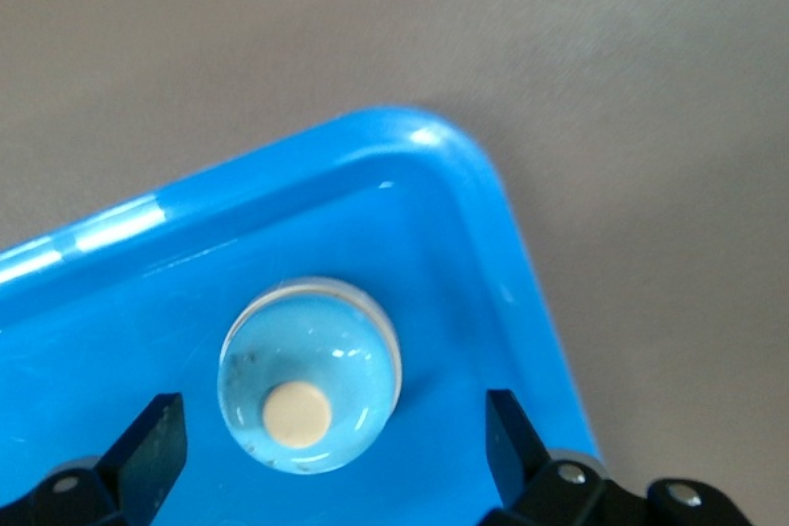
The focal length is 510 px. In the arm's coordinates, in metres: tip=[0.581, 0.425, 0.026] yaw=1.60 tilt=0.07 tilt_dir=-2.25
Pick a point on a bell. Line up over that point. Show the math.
Bell: at (309, 375)
Where the gripper would land: (334, 400)
Gap right in the picture ≈ -0.006 m
Gap up in the picture ≈ 0.012 m
Picture right, in the arm's axes = (cos(yaw), sin(yaw)) = (cos(1.60), sin(1.60)) = (-0.029, 1.000)
Picture up, in the arm's axes = (-sin(yaw), cos(yaw)) = (-1.000, -0.029)
Move = gap right · picture right + gap up · picture up = -0.006 · (-0.029, 1.000) + 0.012 · (-1.000, -0.029) = (-0.012, -0.006) m
New position = tip + move = (0.581, 0.425) + (-0.012, -0.006) = (0.569, 0.419) m
Distance to move = √((-0.012)² + (-0.006)²) = 0.013 m
Lined up before moving (within 0.02 m)? 0.013 < 0.02, so yes
